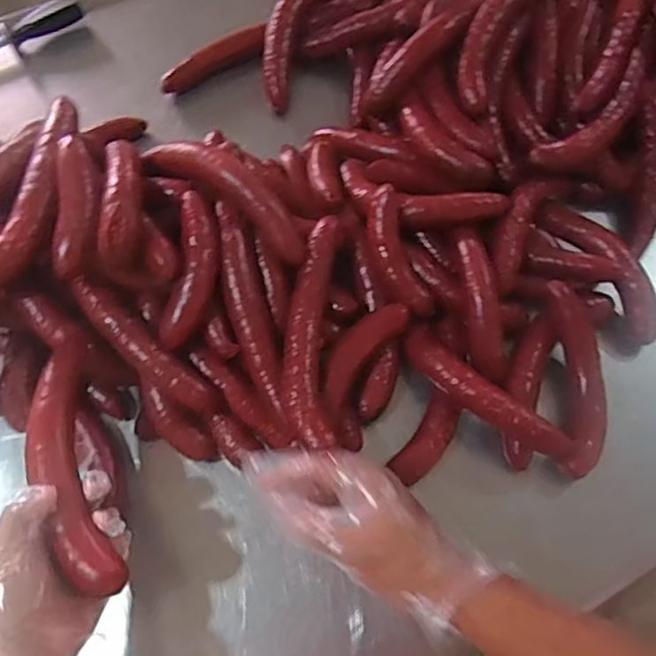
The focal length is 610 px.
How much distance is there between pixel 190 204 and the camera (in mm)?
636

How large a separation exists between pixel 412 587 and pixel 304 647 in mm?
229

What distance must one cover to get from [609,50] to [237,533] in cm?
75.3

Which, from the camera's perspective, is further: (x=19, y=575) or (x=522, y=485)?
(x=522, y=485)

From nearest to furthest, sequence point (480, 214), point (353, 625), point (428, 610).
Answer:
point (428, 610)
point (353, 625)
point (480, 214)

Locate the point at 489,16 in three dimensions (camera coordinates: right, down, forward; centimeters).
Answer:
(20.5, -39.5, 76.8)

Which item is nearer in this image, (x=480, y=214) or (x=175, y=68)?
(x=480, y=214)

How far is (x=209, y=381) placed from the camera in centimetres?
64.5

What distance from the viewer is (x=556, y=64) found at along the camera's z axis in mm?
782

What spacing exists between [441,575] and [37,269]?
0.510 m

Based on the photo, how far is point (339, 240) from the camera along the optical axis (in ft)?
2.290

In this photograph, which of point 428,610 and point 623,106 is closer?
point 428,610

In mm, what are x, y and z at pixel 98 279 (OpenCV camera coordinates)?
(-239, -50, 631)

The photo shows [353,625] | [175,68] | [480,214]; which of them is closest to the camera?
[353,625]

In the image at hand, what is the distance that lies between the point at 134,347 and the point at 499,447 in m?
0.408

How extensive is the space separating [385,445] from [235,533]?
0.623ft

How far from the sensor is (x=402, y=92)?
2.497ft

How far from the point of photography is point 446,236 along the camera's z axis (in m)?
0.713

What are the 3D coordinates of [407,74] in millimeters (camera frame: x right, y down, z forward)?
(99, -317, 757)

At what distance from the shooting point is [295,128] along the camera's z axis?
0.861m

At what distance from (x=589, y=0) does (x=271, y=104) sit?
44.5cm

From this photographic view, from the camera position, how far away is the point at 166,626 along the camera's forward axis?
0.722 meters

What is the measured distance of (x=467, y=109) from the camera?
2.491ft
